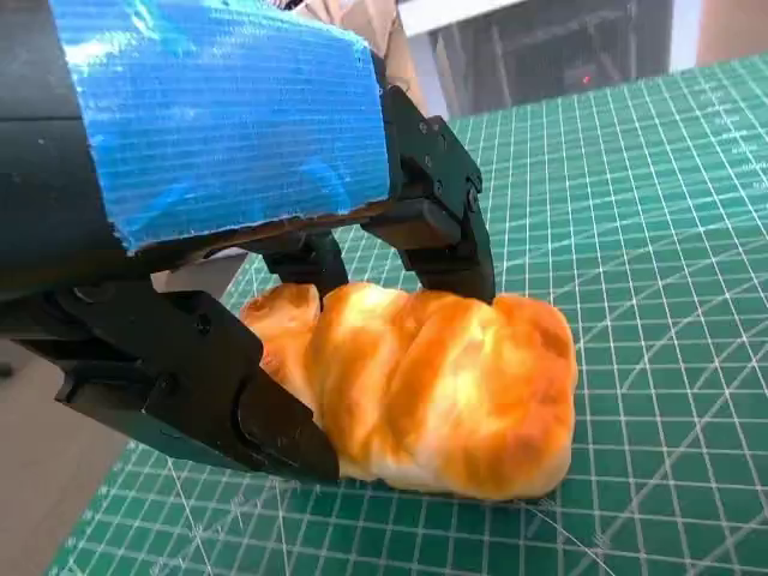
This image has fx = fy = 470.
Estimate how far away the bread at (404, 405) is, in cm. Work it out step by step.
Physical span ≈ 5.2 cm
Endpoints: (398, 486), (413, 294)
Apparent span = sqrt((413 - 398)^2 + (486 - 294)^2) = 193 px
Depth = focal length * physical span / apparent span = 470 * 5.2 / 193 = 12.7 cm
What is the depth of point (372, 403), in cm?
12.4
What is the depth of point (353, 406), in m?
0.12
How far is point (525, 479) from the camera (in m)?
0.11
